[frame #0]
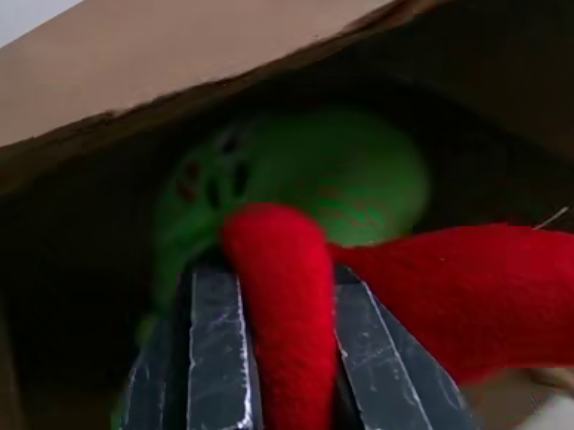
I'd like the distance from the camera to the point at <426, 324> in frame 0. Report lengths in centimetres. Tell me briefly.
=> 9.0 centimeters or so.
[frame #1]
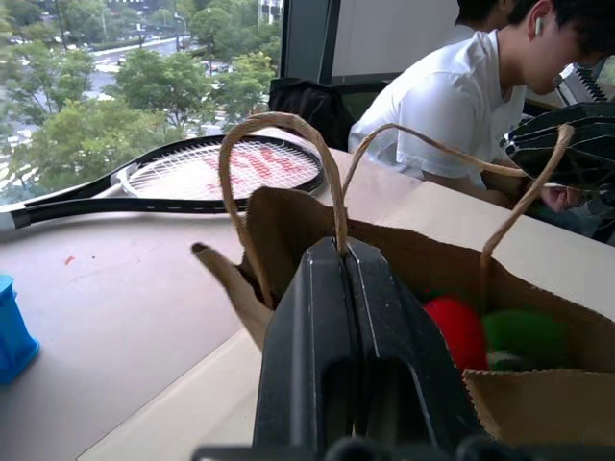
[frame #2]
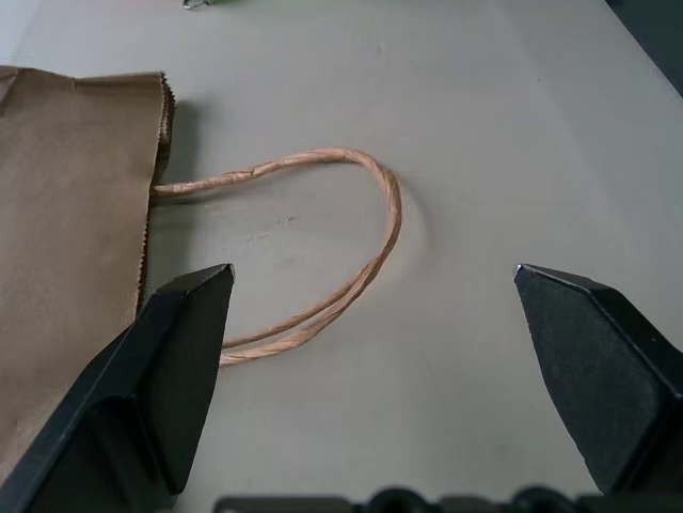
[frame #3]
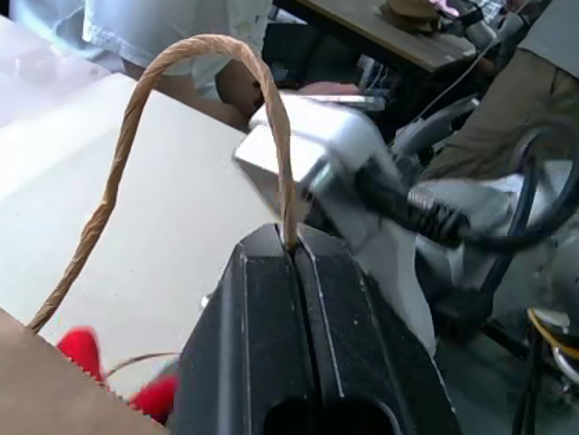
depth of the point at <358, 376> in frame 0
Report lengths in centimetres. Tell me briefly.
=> Somewhere near 6.3 centimeters.
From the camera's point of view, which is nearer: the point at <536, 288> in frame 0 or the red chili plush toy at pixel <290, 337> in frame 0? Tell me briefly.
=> The red chili plush toy at pixel <290, 337> in frame 0 is nearer.
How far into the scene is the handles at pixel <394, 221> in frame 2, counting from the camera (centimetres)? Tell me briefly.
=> Somewhere near 15.2 centimeters.
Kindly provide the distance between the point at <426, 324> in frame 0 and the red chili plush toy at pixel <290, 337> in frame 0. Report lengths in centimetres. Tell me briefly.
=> They're about 3.1 centimeters apart.
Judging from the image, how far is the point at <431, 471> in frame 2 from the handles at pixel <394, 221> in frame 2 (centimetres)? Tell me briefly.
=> I get 8.2 centimeters.
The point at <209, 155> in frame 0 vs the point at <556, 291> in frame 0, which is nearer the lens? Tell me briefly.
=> Closer: the point at <556, 291> in frame 0
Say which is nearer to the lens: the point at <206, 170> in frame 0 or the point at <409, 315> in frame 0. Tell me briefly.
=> The closer one is the point at <409, 315> in frame 0.
